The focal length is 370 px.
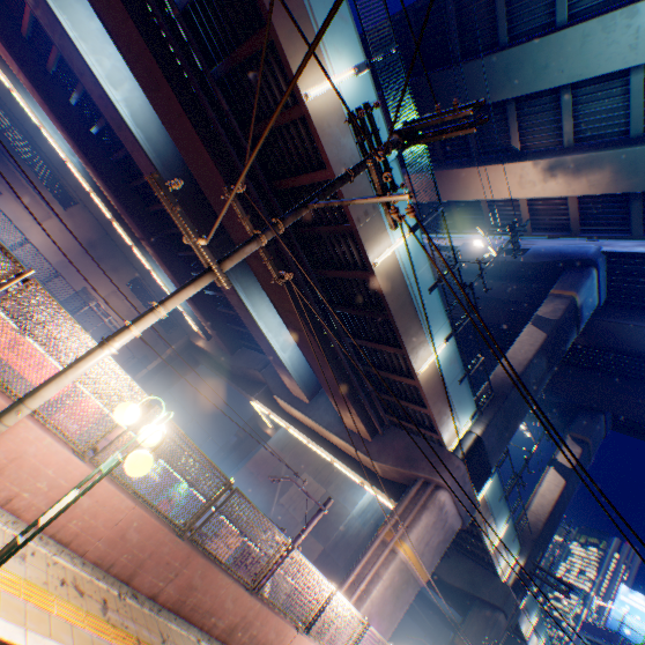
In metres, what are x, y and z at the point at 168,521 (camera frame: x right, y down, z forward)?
(-2.68, 3.46, 6.57)

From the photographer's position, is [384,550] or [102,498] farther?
[384,550]

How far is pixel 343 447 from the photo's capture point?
20553 millimetres

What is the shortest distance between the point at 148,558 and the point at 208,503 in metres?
1.23

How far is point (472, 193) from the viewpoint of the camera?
23121 mm

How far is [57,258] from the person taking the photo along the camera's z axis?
4041 cm

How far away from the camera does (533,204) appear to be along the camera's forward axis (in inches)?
889

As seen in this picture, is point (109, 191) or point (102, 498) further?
point (109, 191)

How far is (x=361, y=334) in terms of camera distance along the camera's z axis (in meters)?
15.9

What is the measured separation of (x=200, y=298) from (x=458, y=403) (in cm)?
2070

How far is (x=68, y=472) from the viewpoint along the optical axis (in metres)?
5.53

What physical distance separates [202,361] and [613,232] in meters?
33.8

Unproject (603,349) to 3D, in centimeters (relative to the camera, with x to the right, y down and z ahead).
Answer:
(2077, 198, 2700)

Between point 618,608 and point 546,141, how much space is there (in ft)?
137

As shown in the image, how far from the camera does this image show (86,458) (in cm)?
574

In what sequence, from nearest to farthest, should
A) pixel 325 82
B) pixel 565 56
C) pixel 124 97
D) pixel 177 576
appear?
pixel 177 576 < pixel 325 82 < pixel 124 97 < pixel 565 56

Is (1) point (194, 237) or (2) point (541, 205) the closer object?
(1) point (194, 237)

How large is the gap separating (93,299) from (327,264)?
41657mm

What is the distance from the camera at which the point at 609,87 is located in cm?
1653

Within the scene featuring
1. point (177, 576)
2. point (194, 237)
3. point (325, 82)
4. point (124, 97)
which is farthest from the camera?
point (124, 97)

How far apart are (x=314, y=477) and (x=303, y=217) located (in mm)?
24549

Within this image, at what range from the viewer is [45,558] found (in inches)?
203

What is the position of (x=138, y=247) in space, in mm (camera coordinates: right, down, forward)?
(-15153, -6168, 30553)
